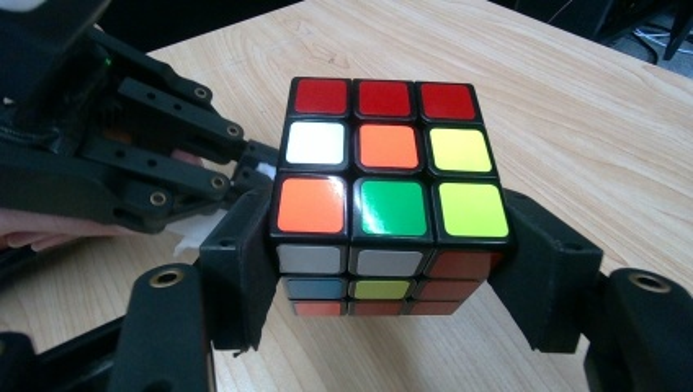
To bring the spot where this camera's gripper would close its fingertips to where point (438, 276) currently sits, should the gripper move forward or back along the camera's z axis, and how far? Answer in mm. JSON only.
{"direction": "back", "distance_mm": 28}

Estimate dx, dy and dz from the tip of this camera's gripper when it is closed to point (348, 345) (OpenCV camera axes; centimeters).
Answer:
(-0.7, 6.3, 5.2)

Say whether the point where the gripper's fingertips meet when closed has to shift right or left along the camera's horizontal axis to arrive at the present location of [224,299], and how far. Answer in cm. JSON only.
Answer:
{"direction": "left", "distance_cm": 3.1}

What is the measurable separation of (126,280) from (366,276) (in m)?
0.170

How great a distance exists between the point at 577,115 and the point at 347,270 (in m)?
0.256

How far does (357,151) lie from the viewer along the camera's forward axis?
0.081 m

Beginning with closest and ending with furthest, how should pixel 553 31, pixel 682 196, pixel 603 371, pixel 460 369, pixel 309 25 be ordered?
pixel 603 371 → pixel 460 369 → pixel 682 196 → pixel 553 31 → pixel 309 25

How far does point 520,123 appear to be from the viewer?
256mm

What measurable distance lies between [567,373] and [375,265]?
0.128m

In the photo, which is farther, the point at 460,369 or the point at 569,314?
the point at 460,369

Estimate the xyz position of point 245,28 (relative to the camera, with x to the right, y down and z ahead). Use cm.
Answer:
(-11.0, -18.5, 39.0)

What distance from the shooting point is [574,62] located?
0.301 metres

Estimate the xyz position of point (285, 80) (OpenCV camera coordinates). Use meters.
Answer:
(-0.054, -0.102, 0.314)

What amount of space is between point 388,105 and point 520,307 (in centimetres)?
5.5

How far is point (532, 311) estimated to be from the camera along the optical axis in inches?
2.81

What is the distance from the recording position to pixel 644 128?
24.4 cm

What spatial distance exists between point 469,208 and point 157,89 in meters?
0.134

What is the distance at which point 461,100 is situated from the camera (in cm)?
9.1

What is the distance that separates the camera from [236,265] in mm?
61

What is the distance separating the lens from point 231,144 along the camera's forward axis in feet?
0.490

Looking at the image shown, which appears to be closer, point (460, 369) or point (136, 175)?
point (136, 175)

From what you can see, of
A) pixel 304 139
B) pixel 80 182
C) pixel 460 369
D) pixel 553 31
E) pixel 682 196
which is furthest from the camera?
pixel 553 31

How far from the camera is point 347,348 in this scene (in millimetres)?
163

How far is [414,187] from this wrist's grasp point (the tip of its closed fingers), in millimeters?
37

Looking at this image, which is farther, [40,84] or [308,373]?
[308,373]

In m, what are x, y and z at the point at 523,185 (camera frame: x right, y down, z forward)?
(0.110, -0.006, 0.218)

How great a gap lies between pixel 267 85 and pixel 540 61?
238 millimetres
